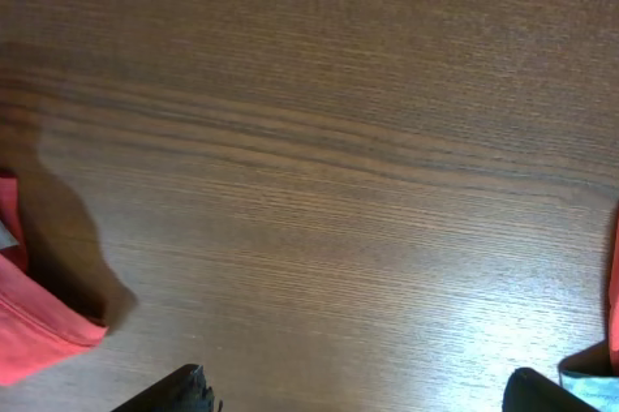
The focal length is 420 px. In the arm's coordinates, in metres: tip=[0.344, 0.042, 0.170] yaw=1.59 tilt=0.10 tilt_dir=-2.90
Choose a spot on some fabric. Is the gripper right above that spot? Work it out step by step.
Fabric: at (13, 330)
Spot straight below the gripper: (363, 196)
Offset right in the picture ≈ -0.229 m
Offset up in the picture ≈ -0.086 m
Picture right, in the arm's axes = (cos(yaw), sin(yaw)) = (cos(1.59), sin(1.59)) = (-0.019, 1.000)
Picture up, in the arm's axes = (-sin(yaw), cos(yaw)) = (-1.000, -0.019)
Move = offset right × picture right + offset up × picture up = -0.229 × (-0.019, 1.000) + (-0.086) × (-1.000, -0.019) = (0.090, -0.227) m
Target = tip + move = (0.344, 0.042) + (0.090, -0.227) = (0.434, -0.185) m
Distance to move = √(0.090² + (-0.227)²) = 0.244 m
Lined up (within 0.02 m)? 0.244 ≥ 0.02, so no
